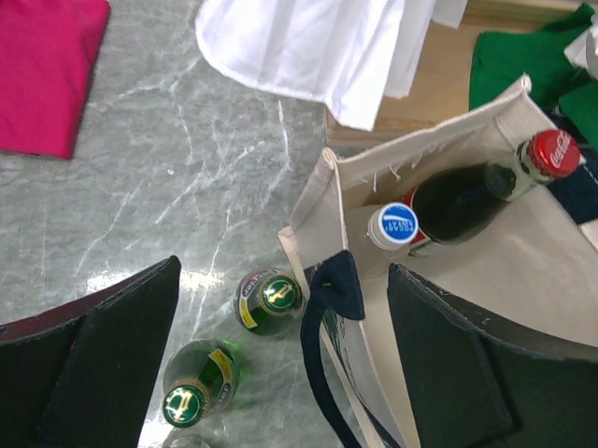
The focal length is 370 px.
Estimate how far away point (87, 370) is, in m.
0.09
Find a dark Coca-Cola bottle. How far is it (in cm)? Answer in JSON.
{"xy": [458, 201], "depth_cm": 25.9}
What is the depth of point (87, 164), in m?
0.44
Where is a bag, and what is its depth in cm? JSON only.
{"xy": [518, 273], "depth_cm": 31.8}
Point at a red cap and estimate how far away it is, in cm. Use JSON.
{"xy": [555, 156], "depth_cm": 19.4}
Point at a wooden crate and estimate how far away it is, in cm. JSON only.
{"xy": [439, 97], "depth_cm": 53.3}
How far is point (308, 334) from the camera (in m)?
0.26
